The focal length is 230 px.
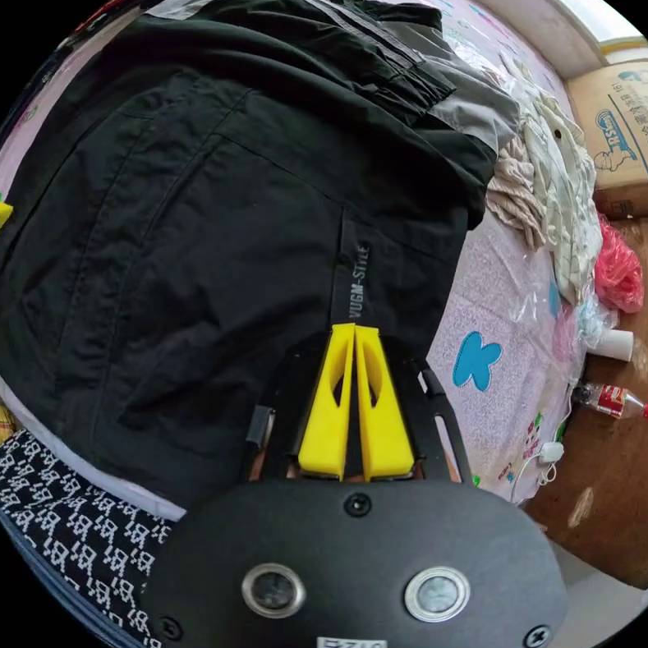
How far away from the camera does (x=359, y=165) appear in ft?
0.69

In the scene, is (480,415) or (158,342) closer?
(158,342)

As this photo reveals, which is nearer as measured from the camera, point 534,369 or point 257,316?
point 257,316

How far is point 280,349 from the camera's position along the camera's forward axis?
22.3 cm

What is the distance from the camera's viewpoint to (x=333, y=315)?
0.23 m

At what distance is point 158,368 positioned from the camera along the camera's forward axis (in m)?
0.19

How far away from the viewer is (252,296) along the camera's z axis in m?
0.20

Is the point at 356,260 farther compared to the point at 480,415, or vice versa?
the point at 480,415

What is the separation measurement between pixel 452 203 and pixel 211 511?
0.32 metres

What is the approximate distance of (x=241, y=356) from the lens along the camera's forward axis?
211mm

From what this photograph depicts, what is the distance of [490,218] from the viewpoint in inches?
11.41

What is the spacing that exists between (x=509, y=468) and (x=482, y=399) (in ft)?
0.98

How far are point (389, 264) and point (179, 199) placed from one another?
0.23 metres

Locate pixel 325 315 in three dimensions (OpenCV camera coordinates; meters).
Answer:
(0.002, -0.008, 0.232)

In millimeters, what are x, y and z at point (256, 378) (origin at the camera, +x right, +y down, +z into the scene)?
(-67, 53, 219)

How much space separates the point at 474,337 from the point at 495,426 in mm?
211

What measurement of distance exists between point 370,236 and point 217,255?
0.15m

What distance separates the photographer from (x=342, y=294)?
0.23 meters

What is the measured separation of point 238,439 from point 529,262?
0.56 metres

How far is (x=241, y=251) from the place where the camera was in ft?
0.66

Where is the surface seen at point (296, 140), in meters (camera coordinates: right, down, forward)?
(-0.034, -0.190, 0.195)
